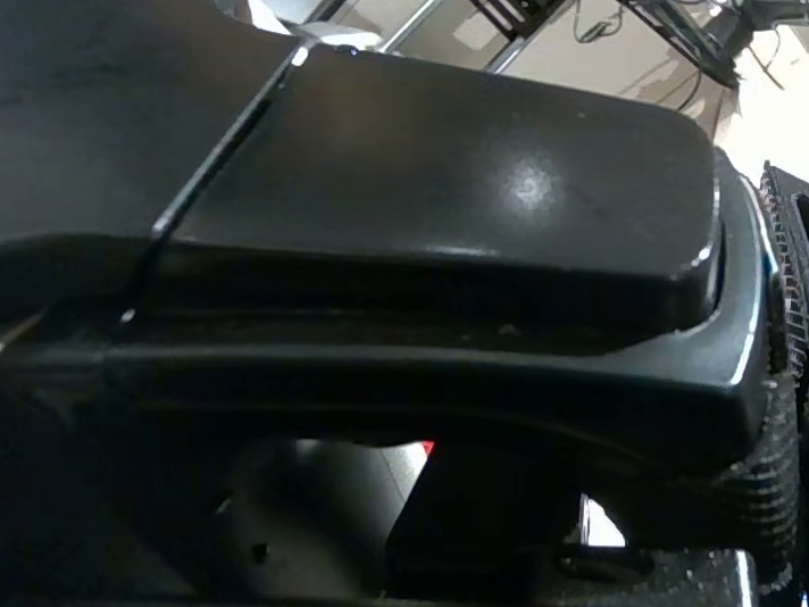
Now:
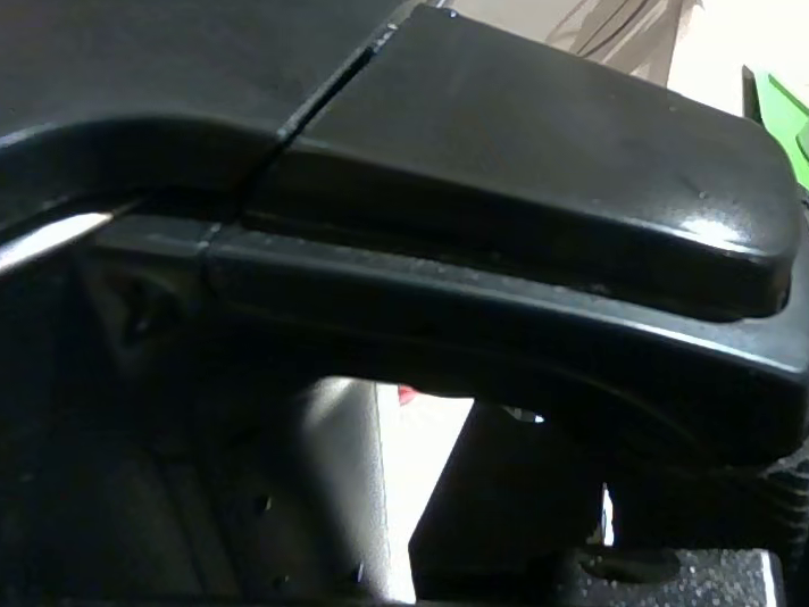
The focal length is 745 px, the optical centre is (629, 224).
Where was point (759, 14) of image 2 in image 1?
[791, 129]
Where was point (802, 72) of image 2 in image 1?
out of view
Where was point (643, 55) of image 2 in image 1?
hidden
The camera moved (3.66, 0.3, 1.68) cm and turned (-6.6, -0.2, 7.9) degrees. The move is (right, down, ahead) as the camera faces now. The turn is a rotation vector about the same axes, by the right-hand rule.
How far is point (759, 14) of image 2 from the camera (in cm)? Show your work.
In image 1: (791, 129)
Lens distortion: small
Without the rotation = (791, 129) rotated by (6.6, 0.2, -7.9) degrees = (777, 18)
Parallax in x = 777 - 759 = 18 px
Pixels from centre = 777 - 629 = 148 px
Depth = (focal length * move right - pixels from centre * move ahead) / parallax = (745 * 3.66 - 148 * 1.68) / 18 = (2726.7 - 248.64) / 18 = 2478.06 / 18 = 137.7 cm
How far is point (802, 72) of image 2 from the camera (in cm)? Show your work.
In image 1: out of view, so can't triangulate
Depth: about 136.3 cm
